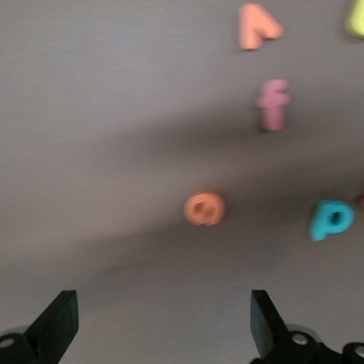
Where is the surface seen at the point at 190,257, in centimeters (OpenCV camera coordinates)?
(0.6, 6.1, 23.6)

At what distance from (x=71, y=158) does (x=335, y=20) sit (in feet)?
0.660

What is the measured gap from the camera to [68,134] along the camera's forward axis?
0.210m

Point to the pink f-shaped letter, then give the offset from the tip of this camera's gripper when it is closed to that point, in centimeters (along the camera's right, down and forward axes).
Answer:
(272, 105), offset (7.0, -11.5, 3.2)

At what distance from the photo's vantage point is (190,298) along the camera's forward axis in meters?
0.247

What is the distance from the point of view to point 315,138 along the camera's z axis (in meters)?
0.209

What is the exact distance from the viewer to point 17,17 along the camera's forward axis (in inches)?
7.45

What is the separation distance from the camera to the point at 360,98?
0.200m

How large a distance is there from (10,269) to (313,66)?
279 mm

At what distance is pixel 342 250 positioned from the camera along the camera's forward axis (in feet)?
0.765

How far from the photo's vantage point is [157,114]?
0.675 feet

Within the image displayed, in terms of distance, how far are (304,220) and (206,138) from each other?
100 mm

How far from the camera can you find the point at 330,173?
0.216m

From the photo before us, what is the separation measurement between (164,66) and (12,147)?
4.89 inches

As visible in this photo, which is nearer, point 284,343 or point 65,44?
point 284,343

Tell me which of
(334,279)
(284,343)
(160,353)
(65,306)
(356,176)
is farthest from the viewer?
(160,353)

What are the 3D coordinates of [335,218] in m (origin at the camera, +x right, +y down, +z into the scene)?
(0.118, 0.028, 0.223)

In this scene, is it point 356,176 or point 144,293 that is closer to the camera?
point 356,176
